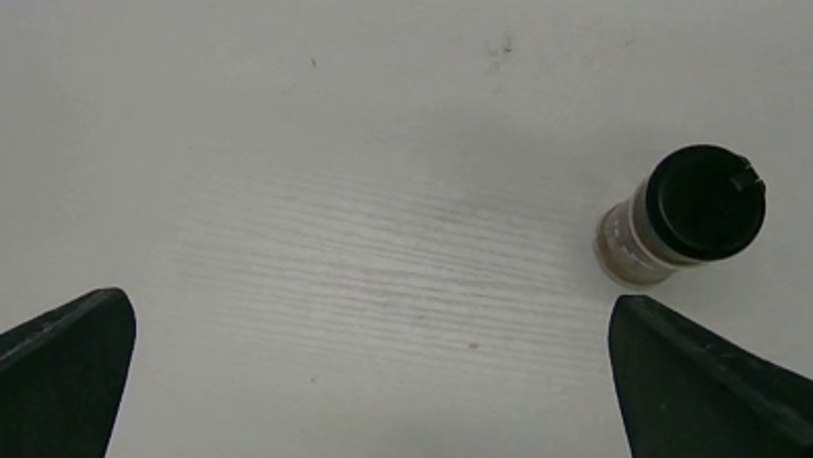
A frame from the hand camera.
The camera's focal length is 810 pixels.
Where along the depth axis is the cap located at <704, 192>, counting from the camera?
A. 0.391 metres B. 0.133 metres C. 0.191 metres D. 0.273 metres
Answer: D.
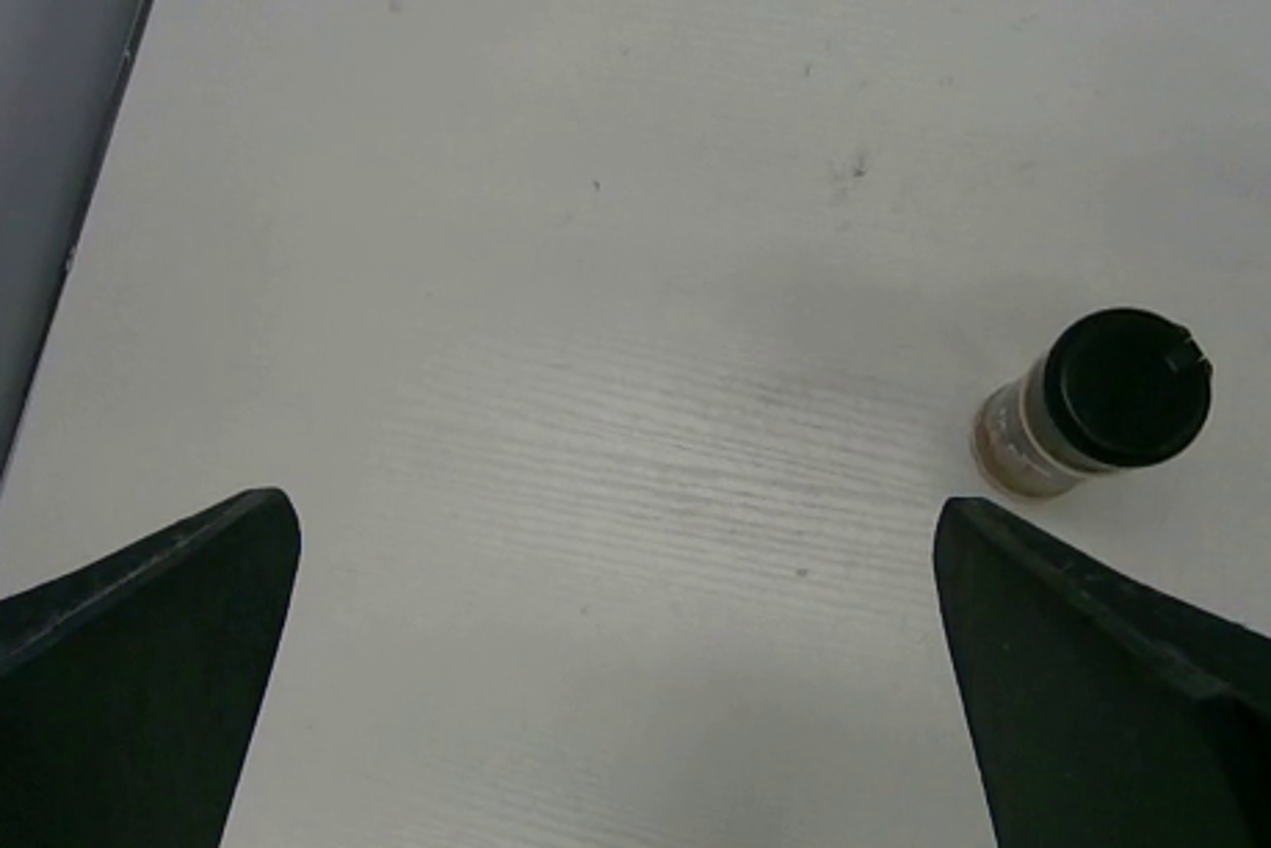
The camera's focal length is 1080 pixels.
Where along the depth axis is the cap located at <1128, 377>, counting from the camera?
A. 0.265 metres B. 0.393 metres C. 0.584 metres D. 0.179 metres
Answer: A.
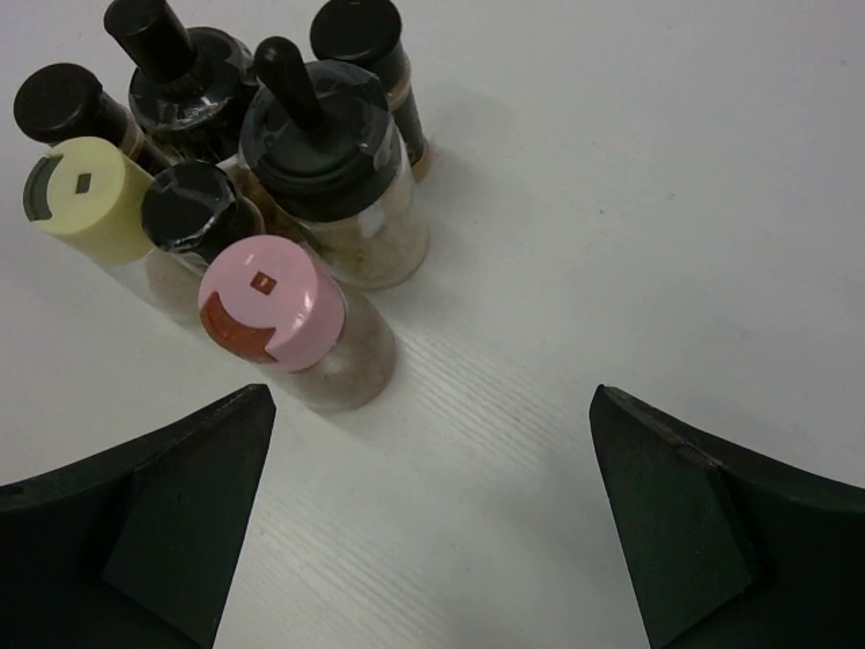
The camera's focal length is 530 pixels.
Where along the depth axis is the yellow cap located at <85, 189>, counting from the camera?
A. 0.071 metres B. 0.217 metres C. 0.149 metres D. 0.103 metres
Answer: B.
